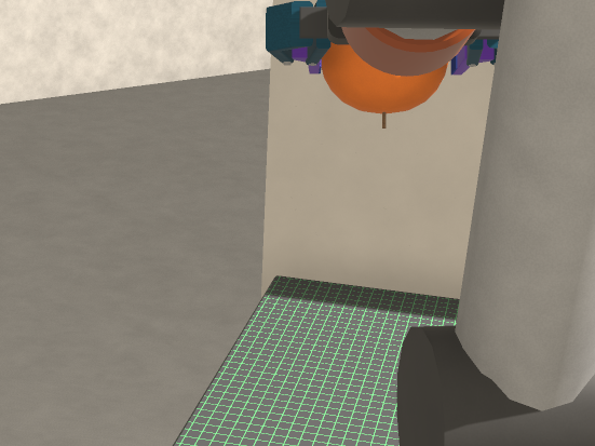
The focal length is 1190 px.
Point <220, 225> has a depth from the camera of 277.4cm.
Point <548, 401> has a depth from the camera of 48.0cm.
Point <491, 397> has a depth from the camera of 48.0cm.
Point <249, 328> has a depth from the camera of 84.2cm.
Point <562, 107> has a depth from the camera of 42.2cm.
Point <589, 368> has a depth from the camera of 48.4cm.
